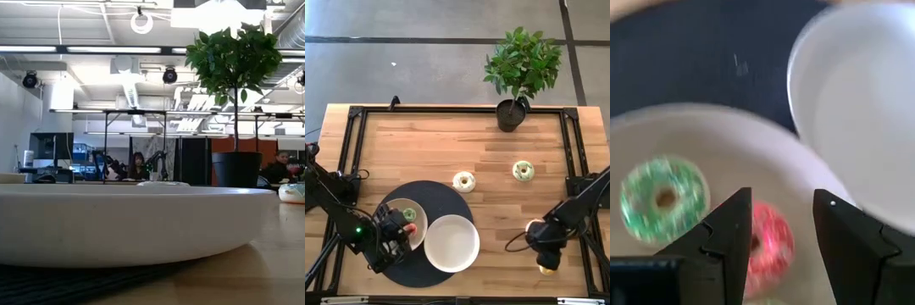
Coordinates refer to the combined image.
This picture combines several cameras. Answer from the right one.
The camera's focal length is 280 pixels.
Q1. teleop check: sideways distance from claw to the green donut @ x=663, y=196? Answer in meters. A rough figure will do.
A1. About 0.07 meters to the left.

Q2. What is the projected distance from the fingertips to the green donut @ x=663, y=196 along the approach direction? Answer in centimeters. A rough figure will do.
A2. 5 centimeters along the approach axis.

